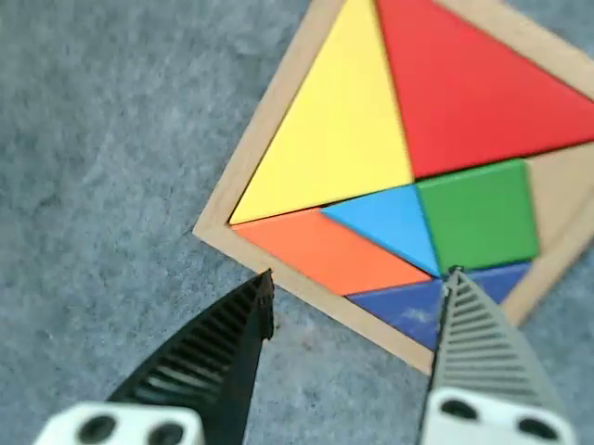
Input: What distance separates the dark blue triangle at [408, 308] from the camera?
Output: Estimated at 153 mm.
Input: Guess how far the yellow triangle at [339, 140] is from the lens.
Output: I'd estimate 140 mm.
Input: Is the distance from the camera to the light blue triangle at [390, 221] smaller than the distance from the camera to point [267, 418]? Write 1 for yes and 0 for no.
Output: 1
Input: How far from the camera would you say point [463, 102] is?
Output: I'd estimate 132 mm.
Input: Looking at this photo, what's the depth of the green square at [478, 213]?
Output: It's about 140 mm away.
Input: Depth reading at the red triangle at [472, 83]?
Output: The depth is 130 mm.
Input: Is point [227, 307] in excess of 180 mm from the lens? Write 1 for yes and 0 for no.
Output: 0
Input: Measure the light blue triangle at [390, 221] to the yellow triangle at [339, 140], straight line.
Output: That's roughly 33 mm.
